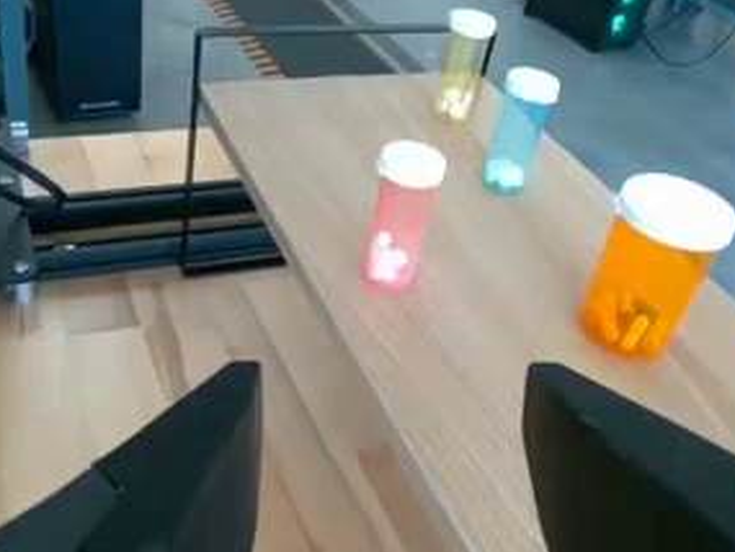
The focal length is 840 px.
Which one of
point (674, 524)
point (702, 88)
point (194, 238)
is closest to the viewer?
point (674, 524)

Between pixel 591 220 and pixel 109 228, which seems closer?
pixel 591 220

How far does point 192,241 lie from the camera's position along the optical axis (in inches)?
23.05

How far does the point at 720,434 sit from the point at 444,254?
0.141 meters

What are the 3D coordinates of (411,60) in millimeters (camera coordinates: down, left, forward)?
(-746, -147, 2886)

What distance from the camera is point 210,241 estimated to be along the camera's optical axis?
0.590 meters

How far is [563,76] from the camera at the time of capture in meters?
3.154

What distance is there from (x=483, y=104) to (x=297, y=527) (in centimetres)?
28.2

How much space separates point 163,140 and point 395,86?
264 mm

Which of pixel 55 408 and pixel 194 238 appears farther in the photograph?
pixel 194 238

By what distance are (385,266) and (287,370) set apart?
0.178 metres

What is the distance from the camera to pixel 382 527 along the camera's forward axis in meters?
0.440

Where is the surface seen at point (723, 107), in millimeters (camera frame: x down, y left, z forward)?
(-633, -1324, 3186)

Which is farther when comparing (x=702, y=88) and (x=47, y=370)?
(x=702, y=88)

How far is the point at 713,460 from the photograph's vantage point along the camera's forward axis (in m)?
0.082

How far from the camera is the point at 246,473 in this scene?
0.095 meters

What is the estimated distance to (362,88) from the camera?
528 mm

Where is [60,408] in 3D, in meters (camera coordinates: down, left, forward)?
(0.076, 0.176, 0.465)

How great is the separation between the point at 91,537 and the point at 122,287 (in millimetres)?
519

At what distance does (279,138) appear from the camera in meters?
0.461

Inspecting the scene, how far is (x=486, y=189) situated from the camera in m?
0.454

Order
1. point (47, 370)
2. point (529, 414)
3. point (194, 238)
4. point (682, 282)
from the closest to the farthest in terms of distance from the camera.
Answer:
point (529, 414) < point (682, 282) < point (47, 370) < point (194, 238)
